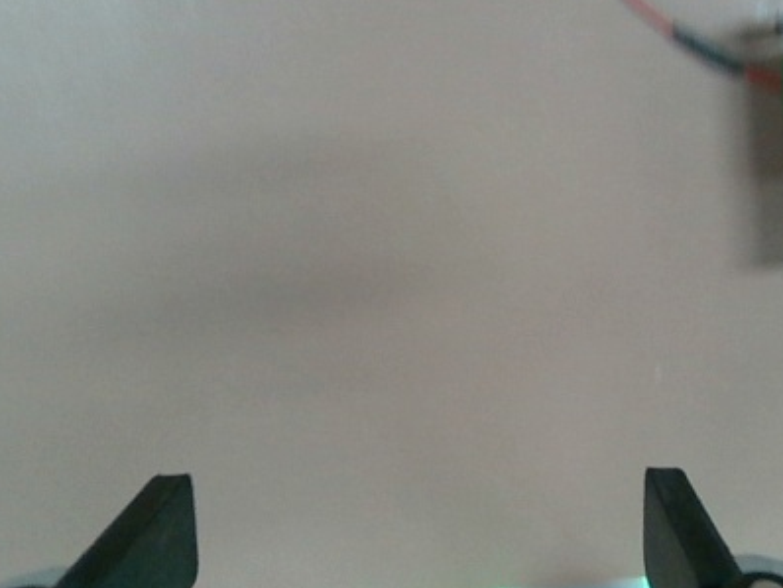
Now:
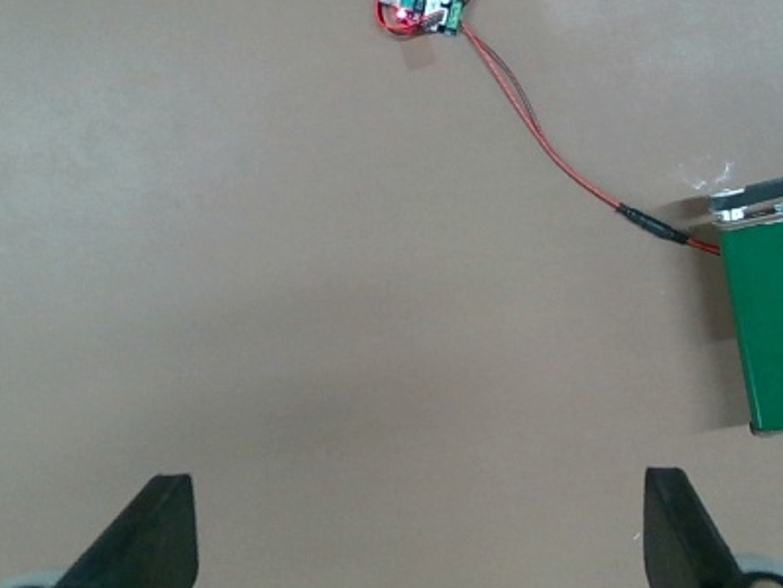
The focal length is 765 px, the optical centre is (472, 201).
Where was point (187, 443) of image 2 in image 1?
[196, 268]
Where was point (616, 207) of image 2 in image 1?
[668, 31]
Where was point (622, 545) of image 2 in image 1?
[642, 381]
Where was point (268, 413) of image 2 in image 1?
[281, 240]
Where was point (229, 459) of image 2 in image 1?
[240, 285]
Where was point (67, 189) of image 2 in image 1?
out of view
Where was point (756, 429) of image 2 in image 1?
out of view
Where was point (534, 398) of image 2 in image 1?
[563, 232]
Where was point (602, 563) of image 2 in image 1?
[621, 398]
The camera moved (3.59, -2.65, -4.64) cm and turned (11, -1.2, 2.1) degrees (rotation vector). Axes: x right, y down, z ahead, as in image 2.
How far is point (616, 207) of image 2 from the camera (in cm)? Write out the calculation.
Match in image 1: (668, 31)
Lens distortion: small
With the camera's turn undone = (668, 31) rotated by (-11, 1.2, -2.1) degrees = (677, 173)
Disparity in x = 677 - 616 = 61 px
Pixels from centre = 677 - 472 = 205 px
Depth = (focal length * move right - pixels from centre * move ahead) / disparity = (765 * 3.59 - 205 * (-4.64)) / 61 = (2746.35 - (-951.2)) / 61 = 3697.55 / 61 = 60.6 cm
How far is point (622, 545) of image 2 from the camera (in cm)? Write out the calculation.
Match in image 1: (642, 381)
Lens distortion: small
With the camera's turn undone = (642, 381) rotated by (-11, 1.2, -2.1) degrees = (681, 539)
Disparity in x = 681 - 622 = 59 px
Pixels from centre = 681 - 472 = 209 px
Depth = (focal length * move right - pixels from centre * move ahead) / disparity = (765 * 3.59 - 209 * (-4.64)) / 59 = (2746.35 - (-969.76)) / 59 = 3716.11 / 59 = 63.0 cm
